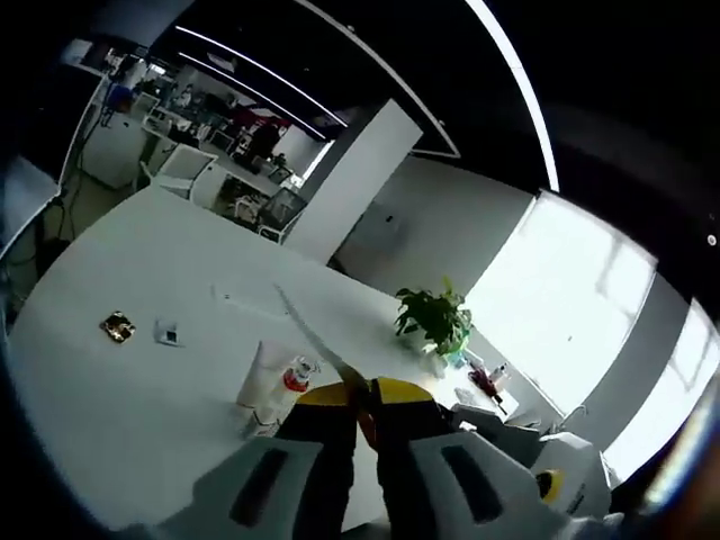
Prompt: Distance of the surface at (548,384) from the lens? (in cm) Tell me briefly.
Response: The surface at (548,384) is at a depth of 152.5 centimeters.

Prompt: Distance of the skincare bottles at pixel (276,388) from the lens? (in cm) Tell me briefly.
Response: The skincare bottles at pixel (276,388) is at a depth of 31.2 centimeters.

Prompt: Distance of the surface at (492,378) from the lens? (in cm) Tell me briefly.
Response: The surface at (492,378) is at a depth of 125.8 centimeters.

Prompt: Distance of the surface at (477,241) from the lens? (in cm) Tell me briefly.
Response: The surface at (477,241) is at a depth of 257.5 centimeters.

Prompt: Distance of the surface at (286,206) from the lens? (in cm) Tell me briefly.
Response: The surface at (286,206) is at a depth of 218.5 centimeters.

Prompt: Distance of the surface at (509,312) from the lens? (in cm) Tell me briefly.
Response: The surface at (509,312) is at a depth of 209.8 centimeters.

